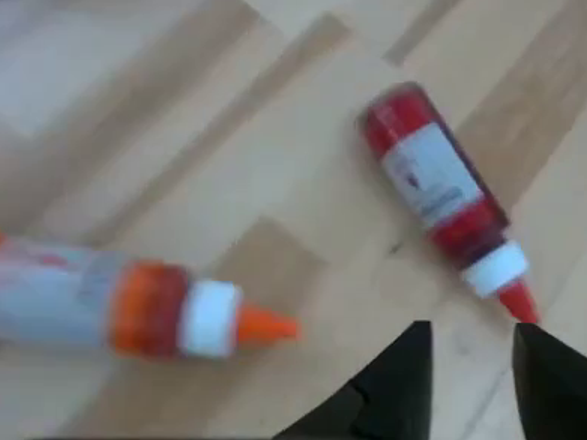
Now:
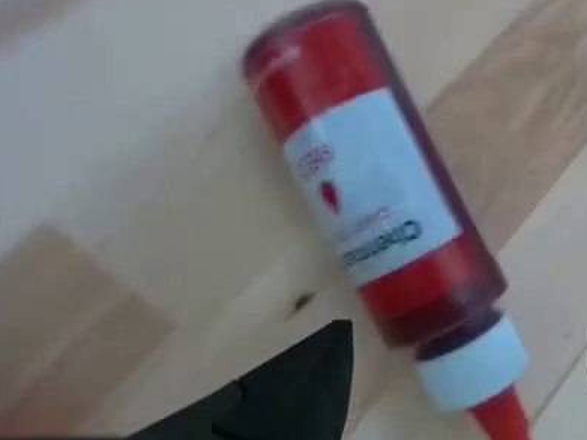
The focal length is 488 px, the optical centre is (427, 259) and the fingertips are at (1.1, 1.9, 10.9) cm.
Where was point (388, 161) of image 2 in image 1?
[439, 159]
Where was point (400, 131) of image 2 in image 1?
[445, 144]
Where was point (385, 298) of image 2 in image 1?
[444, 230]
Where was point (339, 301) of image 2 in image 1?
[415, 248]
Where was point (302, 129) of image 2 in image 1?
[392, 150]
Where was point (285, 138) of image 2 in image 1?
[382, 156]
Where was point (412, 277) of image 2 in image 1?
[456, 217]
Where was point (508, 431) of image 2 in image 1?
[520, 308]
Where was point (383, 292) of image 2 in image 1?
[441, 229]
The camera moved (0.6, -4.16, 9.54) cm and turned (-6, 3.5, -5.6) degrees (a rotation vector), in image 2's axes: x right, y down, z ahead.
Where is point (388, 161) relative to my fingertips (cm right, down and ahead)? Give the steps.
Same point in image 1: (439, 159)
Lens distortion: small
Without the rotation = (439, 159) rotated by (6, -3.5, 5.6) degrees = (422, 105)
Shift in y = 105 − 161 = -56 px
Pixels from centre = 105 − 259 = -154 px
Depth = (focal length × move down − pixels from centre × move ahead) ÷ shift = (488 × (-4.16) − (-154) × 9.54) ÷ (-56) = (-2030.08 − (-1469.16)) ÷ (-56) = -560.92 ÷ (-56) = 10.0 cm
Right of the camera = (x − centre x) × depth ÷ focal length = (388 − 427) × 10.0 ÷ 488 = -0.8 cm
Down from the camera = (y − centre y) × depth ÷ focal length = (161 − 259) × 10.0 ÷ 488 = -2.0 cm
From the fingertips = (right, down, depth) − fingertips = (-0.8, -2.0, 10.0) − (1.1, 1.9, 10.9) = (-1.9, -3.9, -0.9) cm
Is that point where the fingertips would close? no
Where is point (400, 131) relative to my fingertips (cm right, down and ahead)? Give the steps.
Same point in image 1: (445, 144)
Lens distortion: small
Without the rotation = (445, 144) rotated by (6, -3.5, 5.6) degrees = (429, 90)
Shift in y = 90 − 131 = -41 px
Pixels from centre = 90 − 259 = -169 px
Depth = (focal length × move down − pixels from centre × move ahead) ÷ shift = (488 × (-4.16) − (-169) × 9.54) ÷ (-41) = (-2030.08 − (-1612.26)) ÷ (-41) = -417.82 ÷ (-41) = 10.2 cm
Right of the camera = (x − centre x) × depth ÷ focal length = (400 − 427) × 10.2 ÷ 488 = -0.6 cm
Down from the camera = (y − centre y) × depth ÷ focal length = (131 − 259) × 10.2 ÷ 488 = -2.7 cm
From the fingertips = (right, down, depth) − fingertips = (-0.6, -2.7, 10.2) − (1.1, 1.9, 10.9) = (-1.7, -4.6, -0.7) cm
Is that point where the fingertips would close? no
